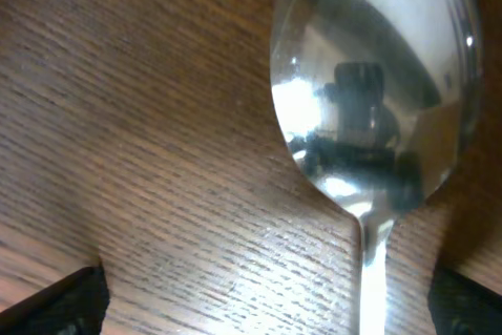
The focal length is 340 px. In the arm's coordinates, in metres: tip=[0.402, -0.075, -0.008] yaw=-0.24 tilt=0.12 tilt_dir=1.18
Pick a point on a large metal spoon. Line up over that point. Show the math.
Large metal spoon: at (377, 41)
Going straight down, the gripper lands at: (262, 280)
Offset right in the picture ~ 0.024 m
Offset up in the picture ~ 0.063 m
Picture right, in the arm's axes = (cos(yaw), sin(yaw)) = (cos(-0.24), sin(-0.24)) = (0.971, -0.238)
Picture up, in the arm's axes = (-sin(yaw), cos(yaw)) = (0.238, 0.971)
Move = offset right * picture right + offset up * picture up = 0.024 * (0.971, -0.238) + 0.063 * (0.238, 0.971) = (0.038, 0.055) m
New position = tip + move = (0.402, -0.075) + (0.038, 0.055) = (0.440, -0.020) m
Distance to move = sqrt(0.038**2 + 0.055**2) = 0.067 m
Already lined up (within 0.02 m)? 0.067 >= 0.02, so no
